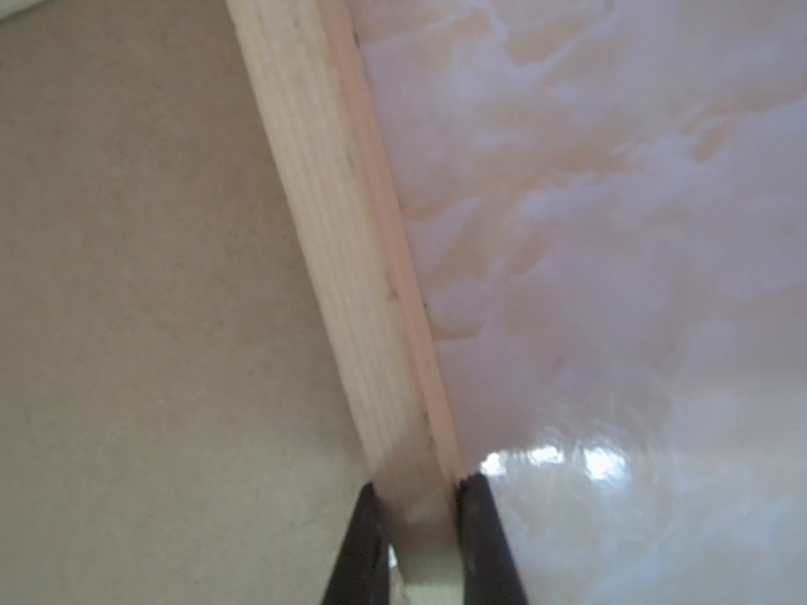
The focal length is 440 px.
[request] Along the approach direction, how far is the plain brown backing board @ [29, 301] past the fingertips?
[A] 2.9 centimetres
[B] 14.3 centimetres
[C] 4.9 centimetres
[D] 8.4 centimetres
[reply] [A] 2.9 centimetres
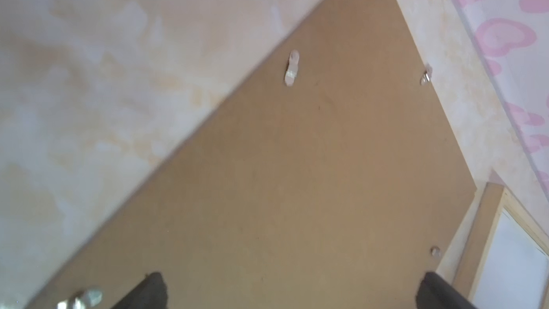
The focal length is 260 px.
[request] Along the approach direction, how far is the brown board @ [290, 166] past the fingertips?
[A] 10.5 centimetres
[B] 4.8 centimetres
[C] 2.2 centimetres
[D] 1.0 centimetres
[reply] [A] 10.5 centimetres
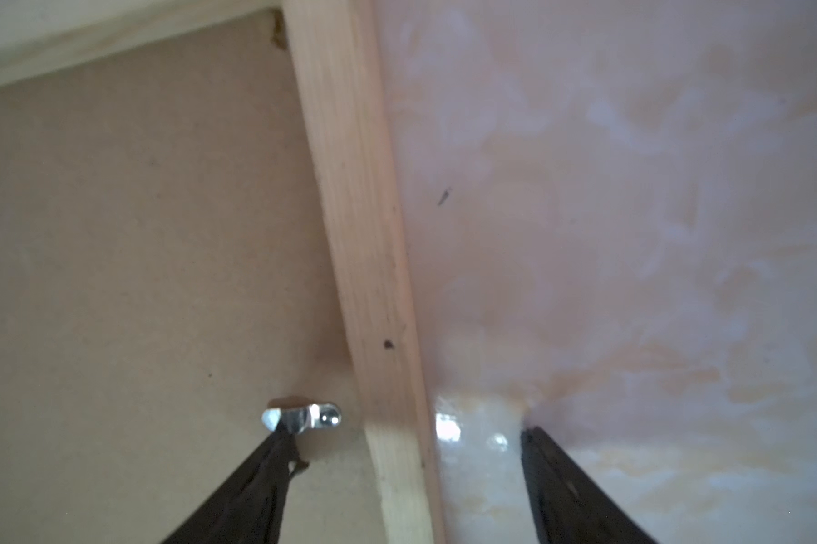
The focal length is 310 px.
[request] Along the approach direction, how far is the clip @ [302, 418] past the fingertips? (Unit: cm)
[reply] 1.0 centimetres
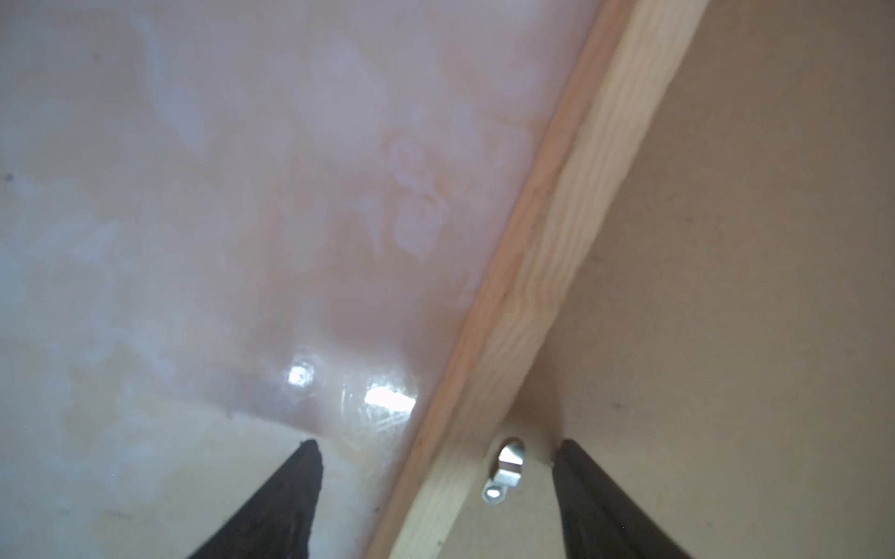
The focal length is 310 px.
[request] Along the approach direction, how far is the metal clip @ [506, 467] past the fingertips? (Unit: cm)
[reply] 0.6 centimetres
